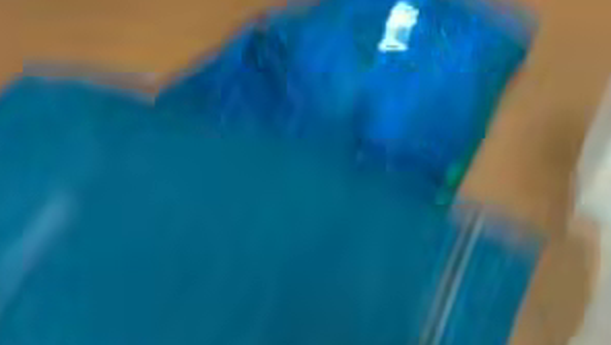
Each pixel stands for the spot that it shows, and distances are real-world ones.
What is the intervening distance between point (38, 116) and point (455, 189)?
241 mm

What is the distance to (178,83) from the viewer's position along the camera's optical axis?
0.446 m

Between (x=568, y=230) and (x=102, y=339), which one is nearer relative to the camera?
(x=102, y=339)

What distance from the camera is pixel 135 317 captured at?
0.320m

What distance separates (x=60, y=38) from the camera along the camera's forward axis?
48.9 cm

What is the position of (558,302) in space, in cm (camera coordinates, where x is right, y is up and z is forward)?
(15.0, -7.8, 38.0)

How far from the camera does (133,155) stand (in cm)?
36.4

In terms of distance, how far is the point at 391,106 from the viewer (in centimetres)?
42.1

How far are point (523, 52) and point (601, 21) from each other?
10.6cm

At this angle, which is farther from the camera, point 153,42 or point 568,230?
point 153,42

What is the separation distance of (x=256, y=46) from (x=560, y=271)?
237 mm

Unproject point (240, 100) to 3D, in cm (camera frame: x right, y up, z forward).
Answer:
(-3.7, 4.4, 42.0)

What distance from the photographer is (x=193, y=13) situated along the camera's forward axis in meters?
0.513

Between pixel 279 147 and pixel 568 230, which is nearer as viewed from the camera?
pixel 279 147

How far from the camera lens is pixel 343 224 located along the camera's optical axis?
13.69 inches

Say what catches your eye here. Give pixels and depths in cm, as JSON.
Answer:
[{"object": "flat blue bag", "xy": [172, 323], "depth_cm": 31.9}]

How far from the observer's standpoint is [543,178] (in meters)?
0.437

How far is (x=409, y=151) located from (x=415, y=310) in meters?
0.117
